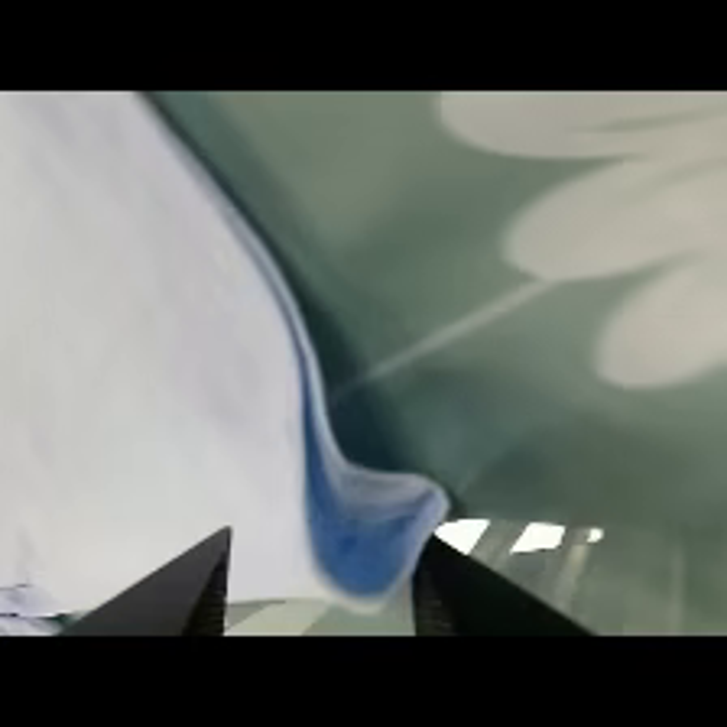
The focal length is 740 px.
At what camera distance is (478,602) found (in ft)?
0.482

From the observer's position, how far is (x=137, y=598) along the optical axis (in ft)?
0.476

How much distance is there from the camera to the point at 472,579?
158 millimetres

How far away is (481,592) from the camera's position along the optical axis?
5.95 inches

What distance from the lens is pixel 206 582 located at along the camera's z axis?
0.521 feet

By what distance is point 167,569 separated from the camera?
6.38 inches

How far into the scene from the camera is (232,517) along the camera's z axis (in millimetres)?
236

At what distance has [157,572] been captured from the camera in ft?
0.521
